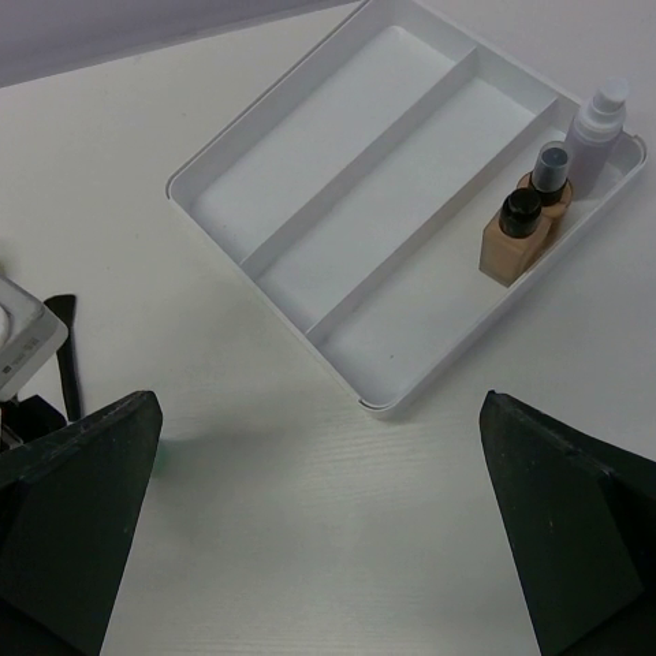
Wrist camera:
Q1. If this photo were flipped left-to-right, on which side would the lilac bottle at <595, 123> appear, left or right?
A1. left

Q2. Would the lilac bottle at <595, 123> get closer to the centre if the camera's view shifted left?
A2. no

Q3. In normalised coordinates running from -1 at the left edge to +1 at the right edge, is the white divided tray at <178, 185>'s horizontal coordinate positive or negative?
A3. negative

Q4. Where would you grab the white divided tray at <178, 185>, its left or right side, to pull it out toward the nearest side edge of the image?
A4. left

